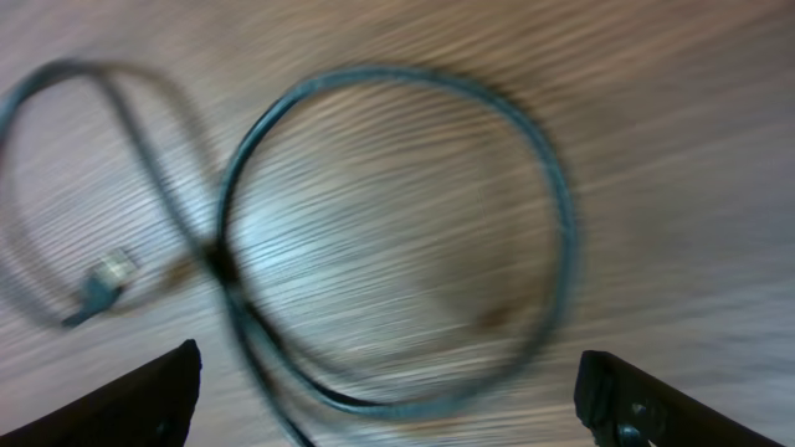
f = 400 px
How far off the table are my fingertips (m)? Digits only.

0.053

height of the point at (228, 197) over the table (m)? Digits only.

0.000

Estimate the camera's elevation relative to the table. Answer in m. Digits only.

0.140

